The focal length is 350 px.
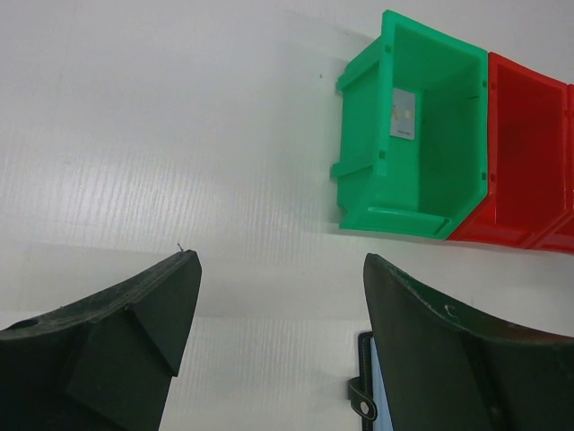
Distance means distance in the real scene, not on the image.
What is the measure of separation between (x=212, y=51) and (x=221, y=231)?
15.7 centimetres

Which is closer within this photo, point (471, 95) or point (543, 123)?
point (471, 95)

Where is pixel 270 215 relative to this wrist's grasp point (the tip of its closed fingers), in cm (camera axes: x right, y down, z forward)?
(-1.4, -1.9, 16.5)

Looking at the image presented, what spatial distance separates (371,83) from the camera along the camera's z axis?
29.4cm

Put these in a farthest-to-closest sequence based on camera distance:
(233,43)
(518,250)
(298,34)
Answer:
(518,250) > (298,34) > (233,43)

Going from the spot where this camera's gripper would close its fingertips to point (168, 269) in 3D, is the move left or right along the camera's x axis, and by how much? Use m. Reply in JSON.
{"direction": "left", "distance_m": 0.036}

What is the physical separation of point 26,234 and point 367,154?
0.851 ft

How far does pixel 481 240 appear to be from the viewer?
1.203 ft

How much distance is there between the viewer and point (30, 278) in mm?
244

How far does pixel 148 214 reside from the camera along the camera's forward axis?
276 mm

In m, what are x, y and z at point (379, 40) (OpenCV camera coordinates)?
(0.073, -0.145, 0.285)

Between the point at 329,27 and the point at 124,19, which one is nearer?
the point at 124,19

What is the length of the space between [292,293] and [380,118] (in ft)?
0.547

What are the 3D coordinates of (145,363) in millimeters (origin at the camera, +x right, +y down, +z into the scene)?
(-40, 40, 96)

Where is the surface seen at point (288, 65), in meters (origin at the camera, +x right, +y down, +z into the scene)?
(-0.002, -0.146, 0.332)

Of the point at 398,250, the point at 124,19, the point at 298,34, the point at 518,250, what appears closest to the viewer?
the point at 124,19

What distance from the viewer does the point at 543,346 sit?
0.042 m

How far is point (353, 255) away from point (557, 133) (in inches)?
10.08

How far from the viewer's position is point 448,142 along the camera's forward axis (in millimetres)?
347

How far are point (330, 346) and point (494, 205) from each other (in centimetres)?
26.6

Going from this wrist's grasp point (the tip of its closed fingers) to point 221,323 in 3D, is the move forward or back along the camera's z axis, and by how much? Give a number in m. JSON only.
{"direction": "forward", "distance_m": 0.142}

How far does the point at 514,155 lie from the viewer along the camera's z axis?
40.8 centimetres

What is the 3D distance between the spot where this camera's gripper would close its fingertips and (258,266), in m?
0.162

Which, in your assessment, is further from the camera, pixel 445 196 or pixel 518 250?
pixel 518 250

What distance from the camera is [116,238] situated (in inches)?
10.49

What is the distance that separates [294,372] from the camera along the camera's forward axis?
1.024 feet

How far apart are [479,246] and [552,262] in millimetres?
134
